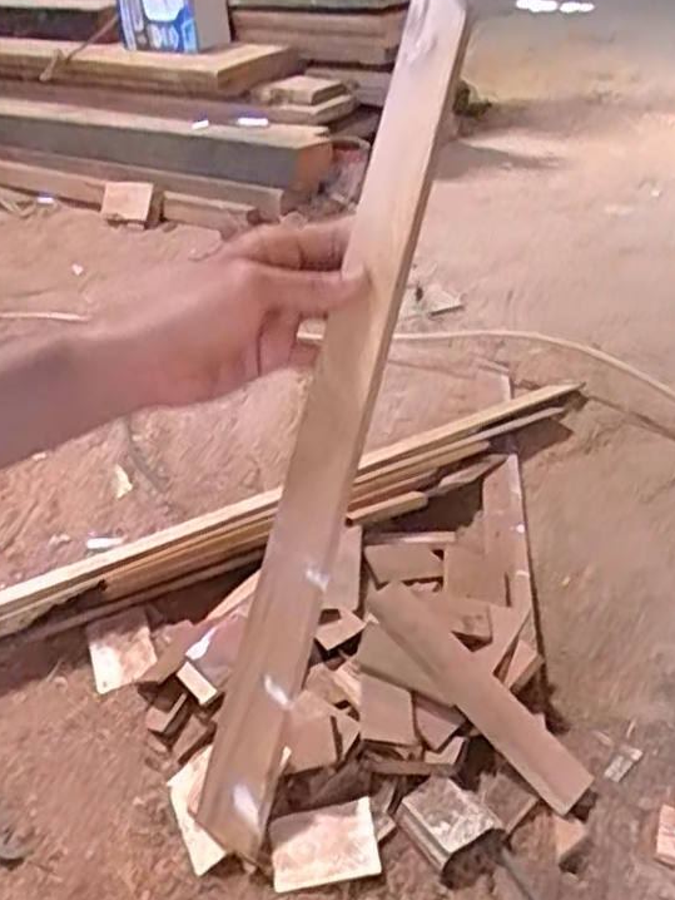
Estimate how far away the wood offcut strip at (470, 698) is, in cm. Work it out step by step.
Endpoints: (380, 590), (580, 800)
Physical size ≈ 20.9 cm
Size in the image = √((580 − 380)² + (800 − 590)²) = 290 px
Focal length ≈ 850 px
Distance = focal length × physical size / size in the image = 850 × 20.9 / 290 = 61.3 cm
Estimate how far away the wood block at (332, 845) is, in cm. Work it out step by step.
Endpoints: (270, 859), (376, 838)
Physical size ≈ 7.1 cm
Size in the image = √((376 − 270)² + (859 − 838)²) = 108 px
Distance = focal length × physical size / size in the image = 850 × 7.1 / 108 = 55.9 cm
